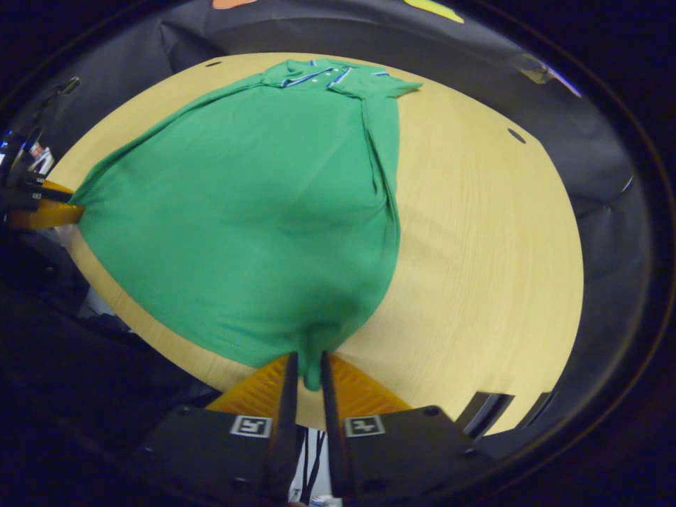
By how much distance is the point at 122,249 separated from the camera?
129 millimetres

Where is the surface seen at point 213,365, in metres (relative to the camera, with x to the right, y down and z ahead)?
(-0.080, 0.085, 0.115)

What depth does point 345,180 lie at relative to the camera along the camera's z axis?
0.579 ft

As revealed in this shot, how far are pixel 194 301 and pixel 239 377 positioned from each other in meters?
0.066

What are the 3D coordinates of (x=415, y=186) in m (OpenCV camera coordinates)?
(0.070, -0.067, 0.185)

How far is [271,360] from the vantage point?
122mm

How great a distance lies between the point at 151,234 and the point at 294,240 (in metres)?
0.124

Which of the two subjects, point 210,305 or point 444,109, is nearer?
point 210,305

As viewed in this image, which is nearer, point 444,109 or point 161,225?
point 161,225

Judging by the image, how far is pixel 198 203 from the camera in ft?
0.507

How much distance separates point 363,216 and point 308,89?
10.47 inches

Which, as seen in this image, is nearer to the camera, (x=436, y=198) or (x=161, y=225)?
(x=161, y=225)

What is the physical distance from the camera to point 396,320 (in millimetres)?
139

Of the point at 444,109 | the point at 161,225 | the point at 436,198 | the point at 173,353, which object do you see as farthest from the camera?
the point at 444,109

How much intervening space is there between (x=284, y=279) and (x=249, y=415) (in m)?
0.094

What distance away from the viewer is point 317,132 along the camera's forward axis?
201 millimetres

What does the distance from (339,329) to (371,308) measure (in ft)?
0.083

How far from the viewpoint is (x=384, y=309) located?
0.461 feet

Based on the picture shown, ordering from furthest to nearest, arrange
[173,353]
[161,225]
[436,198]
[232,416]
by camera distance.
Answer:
[436,198] → [161,225] → [173,353] → [232,416]

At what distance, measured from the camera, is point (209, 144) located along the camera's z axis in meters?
0.182

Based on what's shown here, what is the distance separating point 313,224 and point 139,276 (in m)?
0.147

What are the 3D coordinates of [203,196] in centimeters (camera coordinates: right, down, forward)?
(-11.0, -5.6, 15.8)

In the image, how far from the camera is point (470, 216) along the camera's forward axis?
18.1cm
